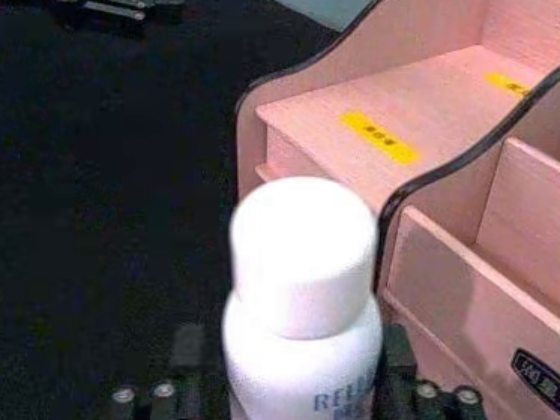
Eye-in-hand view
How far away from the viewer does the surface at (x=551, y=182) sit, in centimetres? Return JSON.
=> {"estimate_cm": 24.0}
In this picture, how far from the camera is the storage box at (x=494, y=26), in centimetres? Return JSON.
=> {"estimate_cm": 36.9}
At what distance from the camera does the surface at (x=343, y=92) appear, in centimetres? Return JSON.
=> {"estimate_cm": 32.7}
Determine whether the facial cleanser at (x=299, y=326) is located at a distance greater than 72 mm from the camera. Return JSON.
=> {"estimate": true}
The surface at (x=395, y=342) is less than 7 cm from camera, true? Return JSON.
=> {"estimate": false}
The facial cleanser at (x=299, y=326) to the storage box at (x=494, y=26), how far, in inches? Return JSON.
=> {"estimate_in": 11.9}
